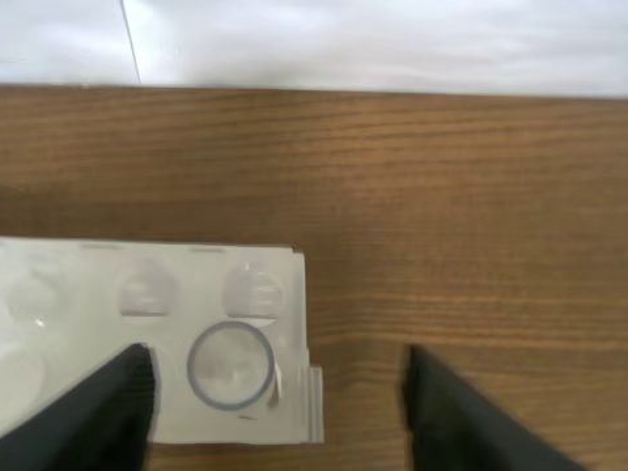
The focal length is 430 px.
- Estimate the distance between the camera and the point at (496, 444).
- 0.064 meters from the camera.
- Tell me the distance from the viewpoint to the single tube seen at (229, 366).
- The single tube seen at (229, 366) sits about 0.120 meters away.
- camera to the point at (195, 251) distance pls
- Roughly 0.128 meters from the viewpoint.
